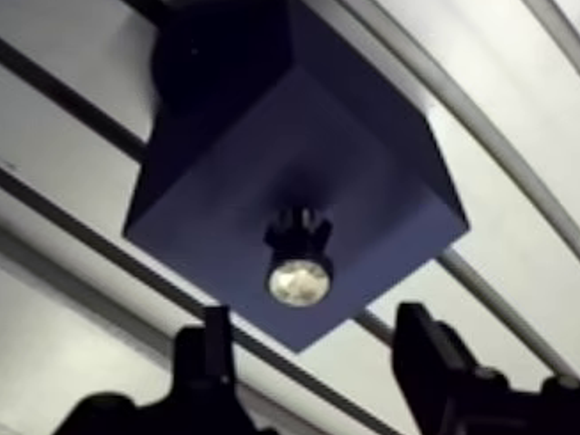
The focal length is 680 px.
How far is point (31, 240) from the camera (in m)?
0.302
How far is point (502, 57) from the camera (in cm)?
22.4
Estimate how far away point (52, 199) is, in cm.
28.3
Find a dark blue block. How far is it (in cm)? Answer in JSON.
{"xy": [288, 132], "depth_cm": 17.6}
